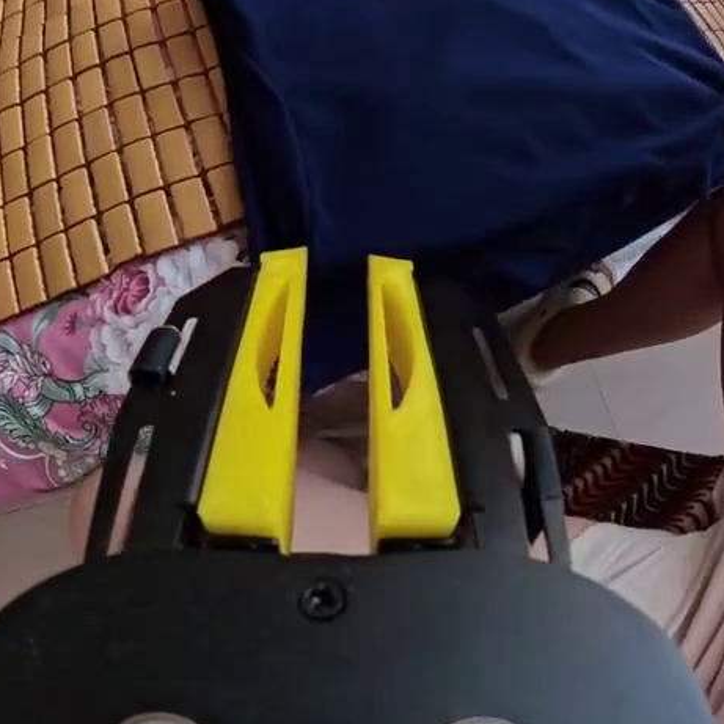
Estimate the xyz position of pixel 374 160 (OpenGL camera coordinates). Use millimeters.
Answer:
(10, 138, -283)

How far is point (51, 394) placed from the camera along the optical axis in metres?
0.284

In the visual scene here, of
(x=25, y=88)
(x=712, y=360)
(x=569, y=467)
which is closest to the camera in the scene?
(x=25, y=88)

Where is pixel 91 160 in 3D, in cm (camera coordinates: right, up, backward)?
(-21.3, 14.6, -27.8)

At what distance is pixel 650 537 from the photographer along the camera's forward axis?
31.0 cm

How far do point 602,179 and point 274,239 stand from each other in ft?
0.889

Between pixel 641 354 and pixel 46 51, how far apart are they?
1.269 meters

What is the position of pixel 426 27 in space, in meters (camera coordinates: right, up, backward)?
(0.058, 0.270, -0.291)

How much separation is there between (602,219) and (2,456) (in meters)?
0.537

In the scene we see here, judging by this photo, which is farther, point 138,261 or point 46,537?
point 46,537

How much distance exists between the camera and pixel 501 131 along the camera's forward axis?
29.6 centimetres

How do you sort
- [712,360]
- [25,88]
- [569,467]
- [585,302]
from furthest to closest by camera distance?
1. [712,360]
2. [585,302]
3. [569,467]
4. [25,88]

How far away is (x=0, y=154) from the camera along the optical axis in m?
0.273

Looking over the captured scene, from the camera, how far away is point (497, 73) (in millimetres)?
296

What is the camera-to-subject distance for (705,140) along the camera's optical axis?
12.74 inches

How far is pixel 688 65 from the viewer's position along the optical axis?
1.016 feet

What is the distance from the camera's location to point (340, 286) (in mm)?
282

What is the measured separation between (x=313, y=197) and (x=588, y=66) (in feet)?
0.926

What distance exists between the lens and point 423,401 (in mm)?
85

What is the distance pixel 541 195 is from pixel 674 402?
3.306 feet

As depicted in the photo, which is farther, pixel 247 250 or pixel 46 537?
pixel 46 537

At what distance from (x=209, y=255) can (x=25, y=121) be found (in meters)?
0.222

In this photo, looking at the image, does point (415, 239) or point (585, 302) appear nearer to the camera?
point (415, 239)
